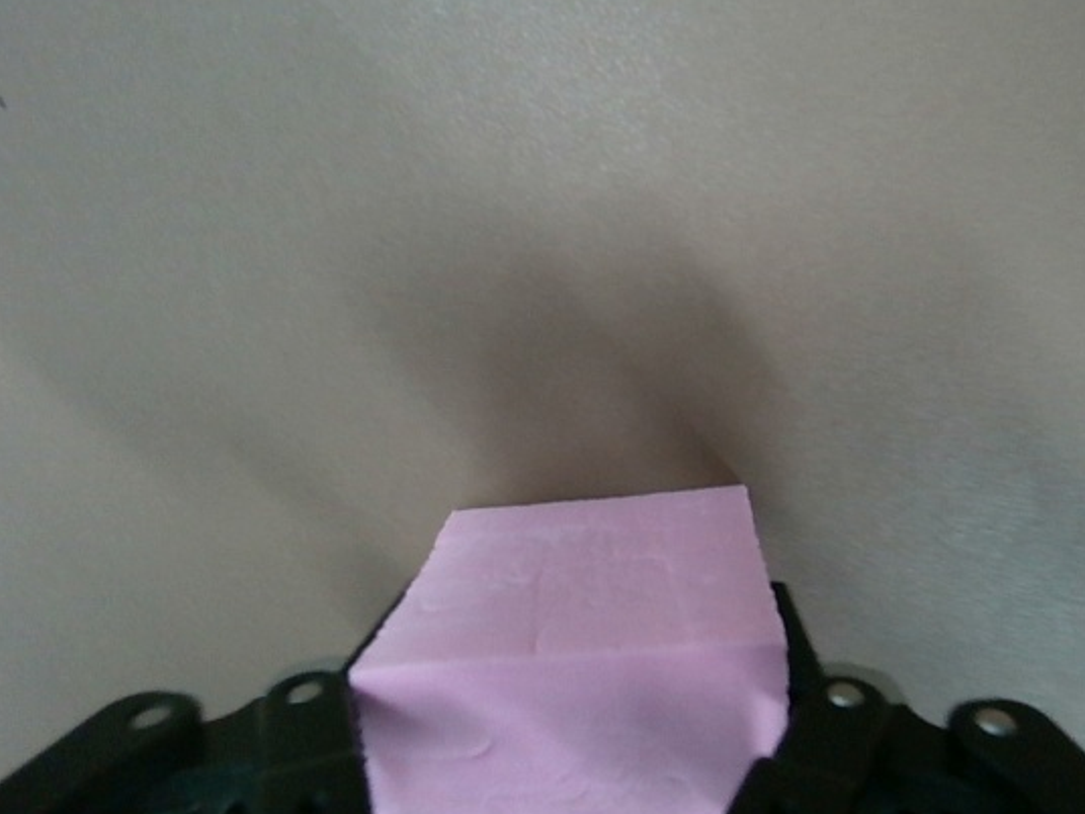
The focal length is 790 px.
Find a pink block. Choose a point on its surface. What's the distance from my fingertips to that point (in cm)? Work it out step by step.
Where the fingertips would meet: at (596, 643), depth ≈ 16.4 cm
Pink block: at (579, 667), depth ≈ 11.4 cm
Ahead = object depth - fingertip depth = 11.4 - 16.4 = -5.0 cm
Right of the fingertips ≈ 0.1 cm
Down from the fingertips ≈ -1.6 cm
Distance = √(ahead² + right² + down²) = √((-5.0)² + 0.1² + (-1.6)²) = 5.3 cm
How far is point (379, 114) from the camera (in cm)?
15.4
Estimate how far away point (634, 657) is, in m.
0.113
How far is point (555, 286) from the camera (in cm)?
16.0
